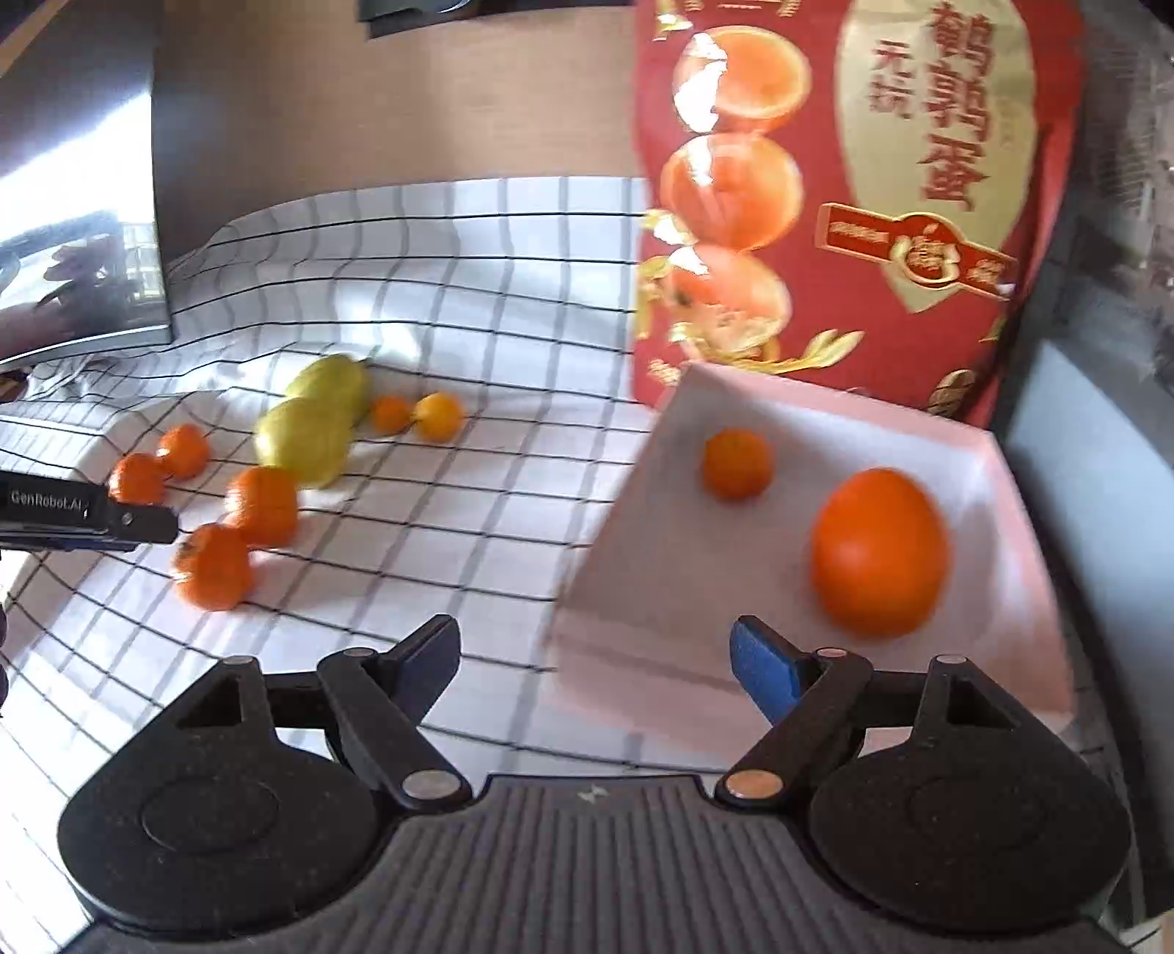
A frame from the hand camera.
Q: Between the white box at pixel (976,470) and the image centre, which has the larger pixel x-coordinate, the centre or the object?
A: the object
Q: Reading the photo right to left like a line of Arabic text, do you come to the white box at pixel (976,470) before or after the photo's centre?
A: before
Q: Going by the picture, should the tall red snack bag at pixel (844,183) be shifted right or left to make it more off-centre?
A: right
